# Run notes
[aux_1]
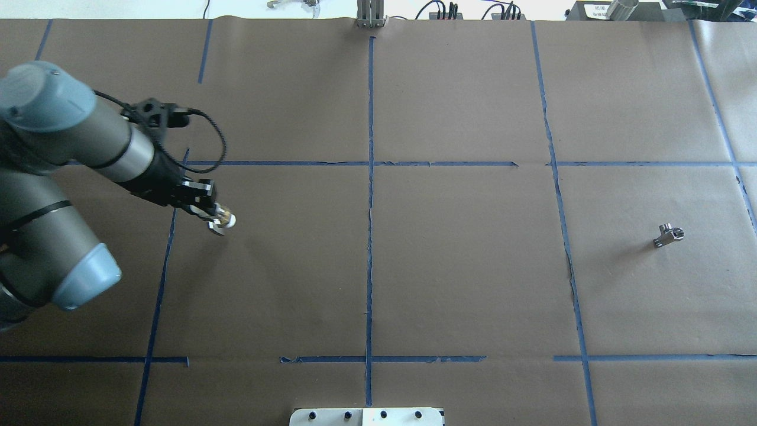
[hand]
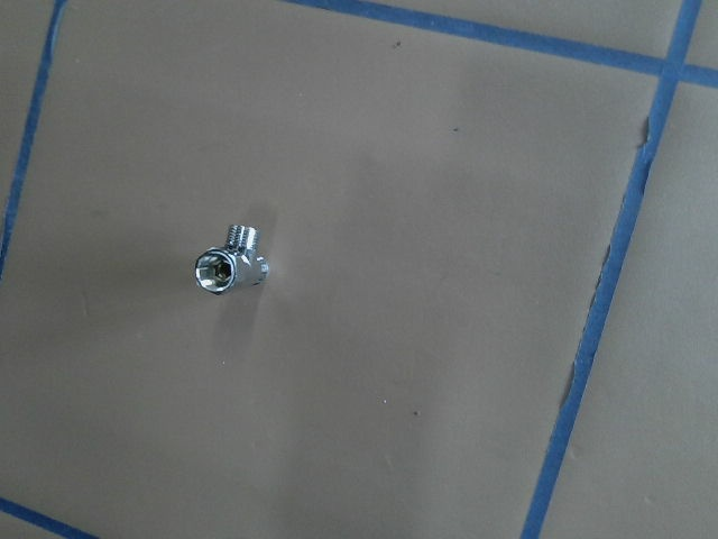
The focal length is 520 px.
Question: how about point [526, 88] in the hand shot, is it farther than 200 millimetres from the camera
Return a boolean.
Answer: true

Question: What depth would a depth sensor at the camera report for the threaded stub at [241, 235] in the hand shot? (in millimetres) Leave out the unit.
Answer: 306

